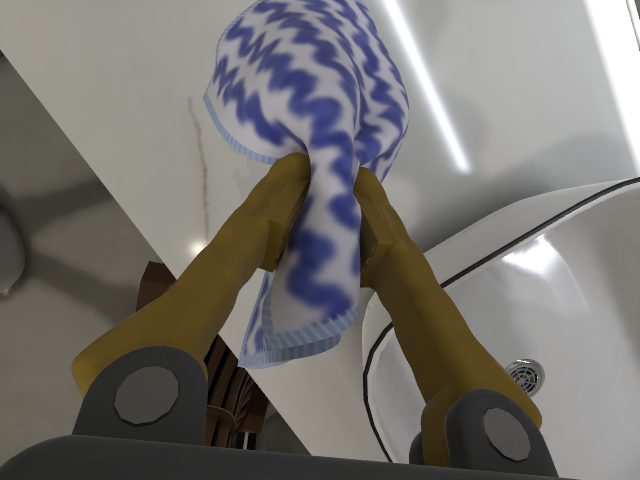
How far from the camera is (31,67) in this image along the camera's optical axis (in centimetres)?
31.0

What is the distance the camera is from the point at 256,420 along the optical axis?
1.130 meters

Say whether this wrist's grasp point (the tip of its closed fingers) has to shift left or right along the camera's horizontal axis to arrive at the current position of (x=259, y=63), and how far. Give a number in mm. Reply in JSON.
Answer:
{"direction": "left", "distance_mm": 25}

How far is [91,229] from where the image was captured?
41.83 inches

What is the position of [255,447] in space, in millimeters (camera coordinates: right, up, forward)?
(-229, -737, 1179)

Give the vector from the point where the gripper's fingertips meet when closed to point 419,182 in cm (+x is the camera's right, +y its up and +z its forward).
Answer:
(11.1, 4.5, 23.9)

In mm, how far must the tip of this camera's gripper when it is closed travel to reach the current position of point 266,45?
65

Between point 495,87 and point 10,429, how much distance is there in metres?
1.752

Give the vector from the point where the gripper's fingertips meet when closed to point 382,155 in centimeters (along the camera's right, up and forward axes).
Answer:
(2.9, 2.0, 2.4)

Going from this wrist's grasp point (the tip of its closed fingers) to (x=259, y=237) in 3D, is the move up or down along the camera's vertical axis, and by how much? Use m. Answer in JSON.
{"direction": "down", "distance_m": 0.019}

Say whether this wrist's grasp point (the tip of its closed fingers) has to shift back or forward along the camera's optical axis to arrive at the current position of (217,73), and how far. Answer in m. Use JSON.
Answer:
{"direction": "forward", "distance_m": 0.029}

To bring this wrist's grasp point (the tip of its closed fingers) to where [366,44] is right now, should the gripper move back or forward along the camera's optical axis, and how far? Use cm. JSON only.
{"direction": "forward", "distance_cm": 2.6}

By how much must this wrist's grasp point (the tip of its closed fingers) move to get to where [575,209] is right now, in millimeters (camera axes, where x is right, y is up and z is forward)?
(192, 3, 117)

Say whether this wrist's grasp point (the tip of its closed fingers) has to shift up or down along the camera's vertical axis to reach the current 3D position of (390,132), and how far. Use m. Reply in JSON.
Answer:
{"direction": "up", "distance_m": 0.023}

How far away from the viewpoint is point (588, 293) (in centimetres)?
39.4

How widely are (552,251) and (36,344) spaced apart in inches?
58.16

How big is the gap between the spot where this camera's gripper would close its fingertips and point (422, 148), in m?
0.268

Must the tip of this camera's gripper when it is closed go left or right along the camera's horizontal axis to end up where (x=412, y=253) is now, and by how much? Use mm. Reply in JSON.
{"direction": "right", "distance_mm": 27}

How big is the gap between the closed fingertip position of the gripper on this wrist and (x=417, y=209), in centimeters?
26.9

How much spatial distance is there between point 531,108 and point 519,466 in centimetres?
41.1
